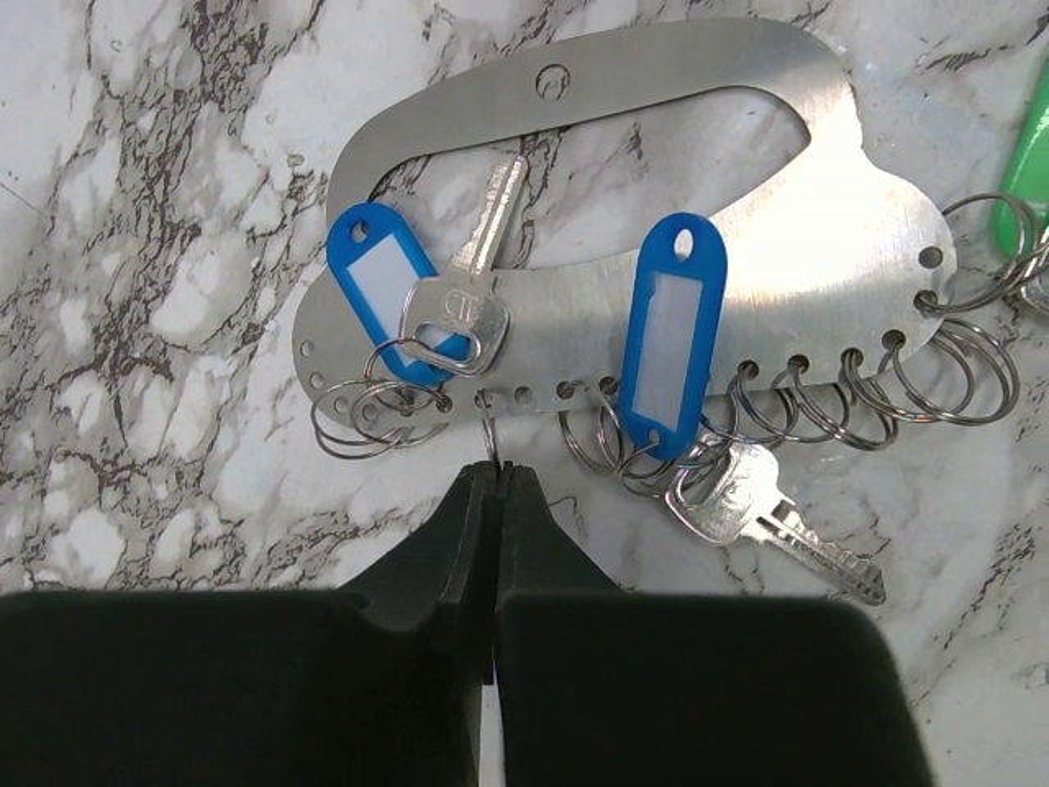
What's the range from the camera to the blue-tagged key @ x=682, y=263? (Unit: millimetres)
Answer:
119 millimetres.
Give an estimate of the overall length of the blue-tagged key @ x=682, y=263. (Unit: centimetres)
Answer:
4.8 centimetres.
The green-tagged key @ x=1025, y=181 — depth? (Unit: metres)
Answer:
0.124 metres.
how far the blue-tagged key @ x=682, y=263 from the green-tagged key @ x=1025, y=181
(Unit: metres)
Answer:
0.070 metres.
